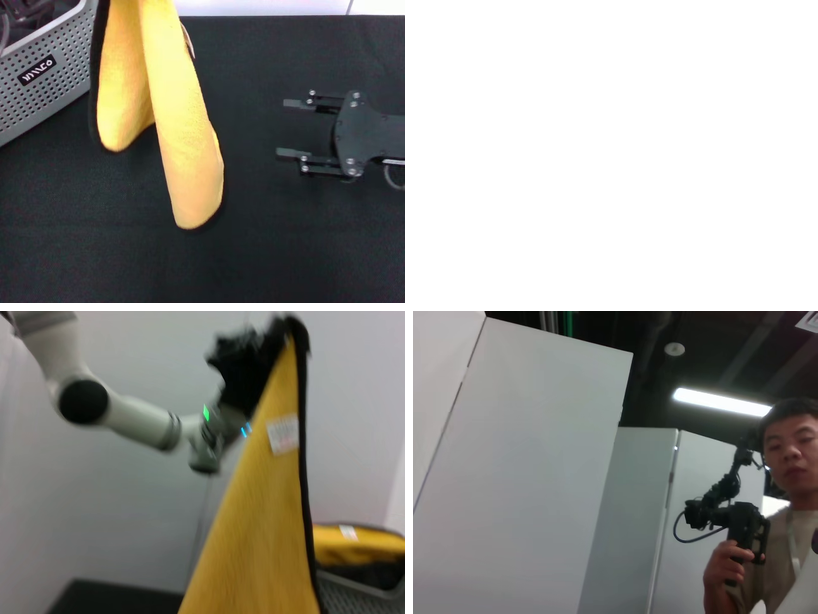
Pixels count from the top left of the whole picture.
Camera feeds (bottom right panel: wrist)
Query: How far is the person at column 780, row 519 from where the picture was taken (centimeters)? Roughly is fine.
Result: 95
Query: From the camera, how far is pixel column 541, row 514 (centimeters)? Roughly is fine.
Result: 86
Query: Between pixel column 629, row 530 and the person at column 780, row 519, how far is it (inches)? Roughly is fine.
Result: 23
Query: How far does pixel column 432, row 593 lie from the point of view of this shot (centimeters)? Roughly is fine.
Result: 79
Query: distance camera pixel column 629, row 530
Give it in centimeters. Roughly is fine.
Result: 142
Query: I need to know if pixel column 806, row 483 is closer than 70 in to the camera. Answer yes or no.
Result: Yes
